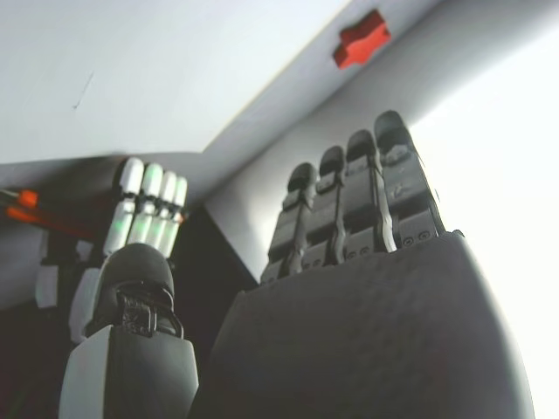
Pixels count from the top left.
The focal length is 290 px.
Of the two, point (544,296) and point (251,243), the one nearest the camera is point (544,296).
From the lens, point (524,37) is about 0.291 meters away.
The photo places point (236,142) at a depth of 0.378 meters.
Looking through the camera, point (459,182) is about 0.380 meters away.
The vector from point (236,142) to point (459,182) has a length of 0.299 meters.
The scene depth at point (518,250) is 0.375 meters.
